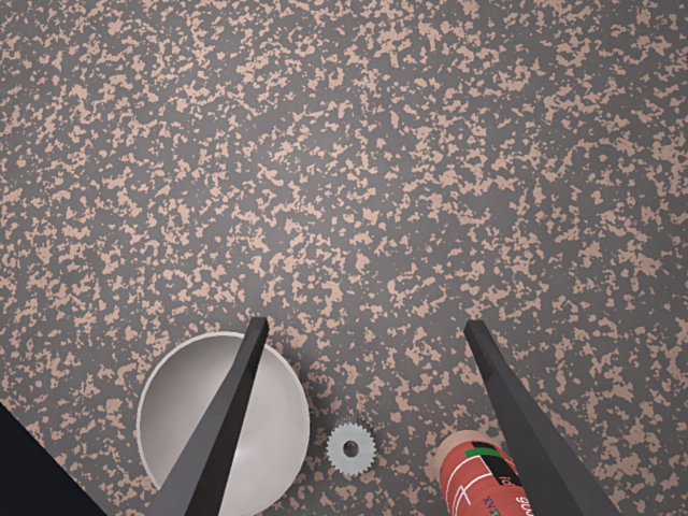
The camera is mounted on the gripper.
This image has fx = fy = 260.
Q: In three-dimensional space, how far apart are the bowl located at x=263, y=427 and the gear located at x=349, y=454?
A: 0.080 m.
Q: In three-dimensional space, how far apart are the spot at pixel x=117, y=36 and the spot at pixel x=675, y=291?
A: 0.612 m.
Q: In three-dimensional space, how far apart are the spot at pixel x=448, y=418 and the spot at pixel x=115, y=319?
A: 0.332 m.
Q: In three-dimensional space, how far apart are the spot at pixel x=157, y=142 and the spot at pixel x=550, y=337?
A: 0.428 m.
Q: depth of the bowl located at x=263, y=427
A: 0.234 m.
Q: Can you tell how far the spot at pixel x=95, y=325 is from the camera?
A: 0.258 m.
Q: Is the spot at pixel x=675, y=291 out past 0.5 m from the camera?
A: No.
